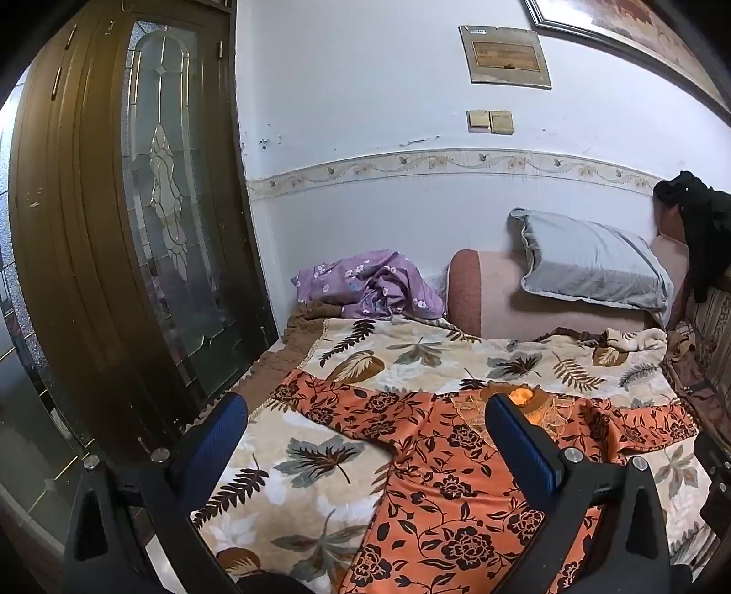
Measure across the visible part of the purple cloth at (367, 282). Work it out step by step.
Real size ≈ 20.2 cm
Edge pixels: (367, 317), (368, 252)
Size in pixels = √((368 − 367)² + (317 − 252)²) = 65 px
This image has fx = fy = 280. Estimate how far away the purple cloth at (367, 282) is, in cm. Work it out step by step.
Depth = focal length × real size ÷ size in pixels = 280 × 20.2 ÷ 65 = 87.0 cm
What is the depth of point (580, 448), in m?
0.368
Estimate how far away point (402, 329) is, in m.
0.821
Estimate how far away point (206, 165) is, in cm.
86.6
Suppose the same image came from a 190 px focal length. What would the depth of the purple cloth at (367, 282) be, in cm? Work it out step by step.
Depth = focal length × real size ÷ size in pixels = 190 × 20.2 ÷ 65 = 59.0 cm
